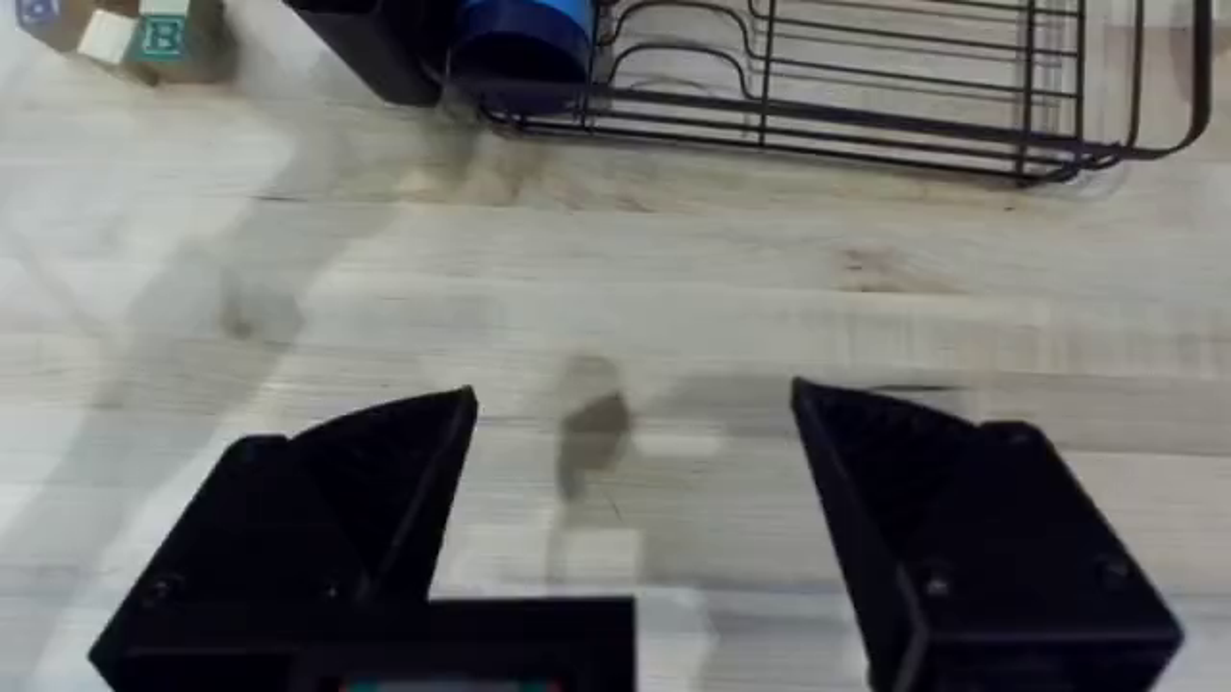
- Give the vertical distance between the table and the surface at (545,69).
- ~6.8 centimeters.
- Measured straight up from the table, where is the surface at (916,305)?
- ~0.0 centimeters.
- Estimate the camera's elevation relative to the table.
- ~43.1 centimeters.
